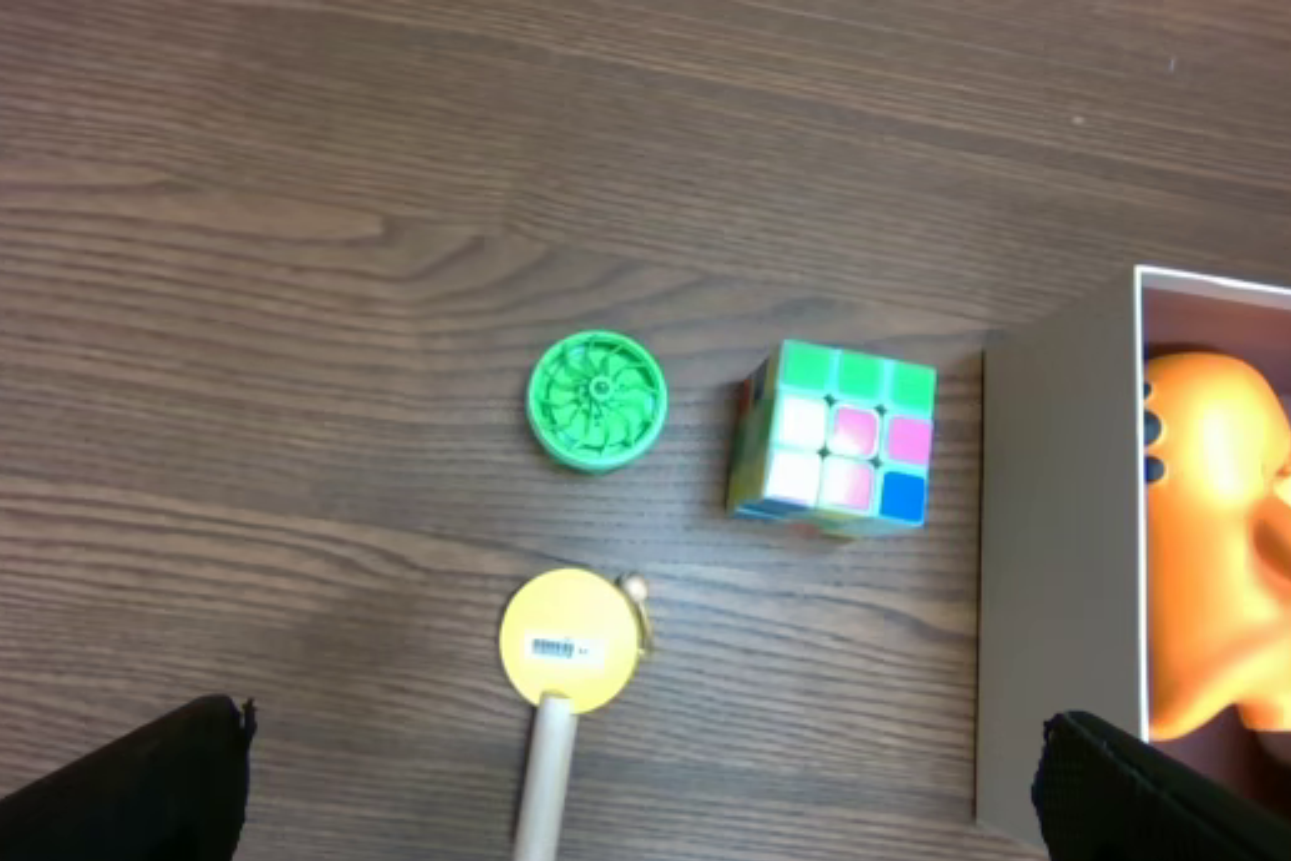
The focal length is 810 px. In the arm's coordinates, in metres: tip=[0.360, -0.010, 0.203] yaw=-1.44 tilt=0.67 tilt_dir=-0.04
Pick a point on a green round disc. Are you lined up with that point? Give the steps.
Green round disc: pixel (598, 388)
Where the gripper would land if it went straight down: (565, 658)
Offset right in the picture: about 0.009 m
Offset up in the picture: about 0.097 m
Picture right, in the arm's axes = (cos(yaw), sin(yaw)) = (cos(-1.44), sin(-1.44)) = (0.130, -0.991)
Picture up, in the arm's axes = (-sin(yaw), cos(yaw)) = (0.991, 0.130)
Move = offset right * picture right + offset up * picture up = 0.009 * (0.130, -0.991) + 0.097 * (0.991, 0.130) = (0.097, 0.004) m
Goal = tip + move = (0.360, -0.010) + (0.097, 0.004) = (0.457, -0.006) m
Length of the move = sqrt(0.097^2 + 0.004^2) = 0.097 m
Lined up (within 0.02 m)? 0.097 >= 0.02, so no
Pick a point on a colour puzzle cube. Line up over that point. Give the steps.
Colour puzzle cube: pixel (835, 403)
Where the gripper would land if it went straight down: (565, 658)
Offset right in the picture: about 0.086 m
Offset up in the picture: about 0.086 m
Picture right, in the arm's axes = (cos(yaw), sin(yaw)) = (cos(-1.44), sin(-1.44)) = (0.130, -0.991)
Picture up, in the arm's axes = (-sin(yaw), cos(yaw)) = (0.991, 0.130)
Move = offset right * picture right + offset up * picture up = 0.086 * (0.130, -0.991) + 0.086 * (0.991, 0.130) = (0.096, -0.074) m
Goal = tip + move = (0.360, -0.010) + (0.096, -0.074) = (0.456, -0.084) m
Length of the move = sqrt(0.096^2 + (-0.074)^2) = 0.121 m
Lined up to begin with (within 0.02 m)? 0.121 >= 0.02, so no
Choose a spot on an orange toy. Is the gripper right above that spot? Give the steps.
Orange toy: pixel (1239, 562)
Where the gripper would land if it went straight down: (565, 658)
Offset right in the picture: about 0.225 m
Offset up in the picture: about 0.035 m
Picture right, in the arm's axes = (cos(yaw), sin(yaw)) = (cos(-1.44), sin(-1.44)) = (0.130, -0.991)
Picture up, in the arm's axes = (-sin(yaw), cos(yaw)) = (0.991, 0.130)
Move = offset right * picture right + offset up * picture up = 0.225 * (0.130, -0.991) + 0.035 * (0.991, 0.130) = (0.064, -0.218) m
Goal = tip + move = (0.360, -0.010) + (0.064, -0.218) = (0.424, -0.228) m
Length of the move = sqrt(0.064^2 + (-0.218)^2) = 0.227 m
Lined up (within 0.02 m)? 0.227 >= 0.02, so no
